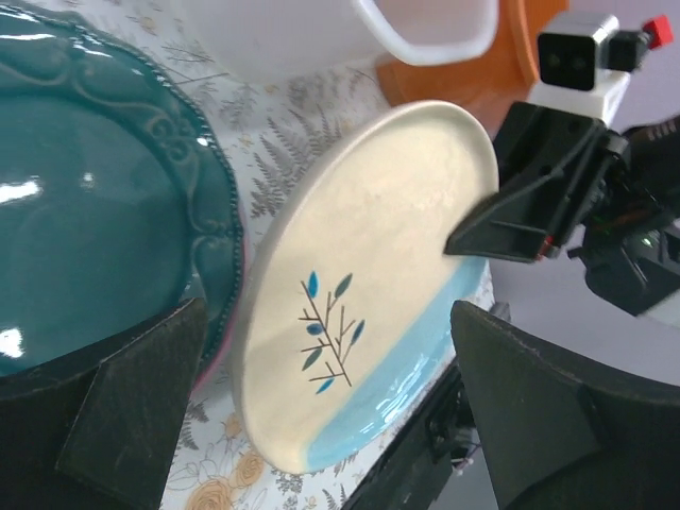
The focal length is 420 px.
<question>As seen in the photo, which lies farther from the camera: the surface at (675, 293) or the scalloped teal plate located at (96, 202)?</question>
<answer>Out of the surface at (675, 293) and the scalloped teal plate located at (96, 202), the one further from the camera is the surface at (675, 293).</answer>
